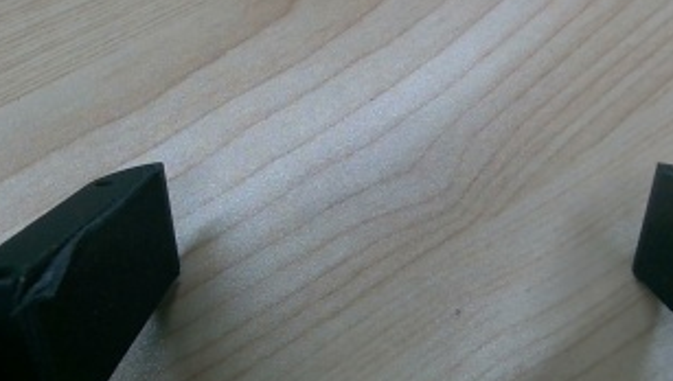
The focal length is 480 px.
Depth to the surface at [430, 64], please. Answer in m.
~0.152 meters.
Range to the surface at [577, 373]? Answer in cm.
~11.5 centimeters.
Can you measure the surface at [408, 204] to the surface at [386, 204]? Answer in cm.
~0.6 centimeters.
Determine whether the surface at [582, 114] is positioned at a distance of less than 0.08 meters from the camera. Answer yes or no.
No.
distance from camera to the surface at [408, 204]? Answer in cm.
~13.4 centimeters.
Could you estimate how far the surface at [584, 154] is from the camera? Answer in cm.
~13.7 centimeters.
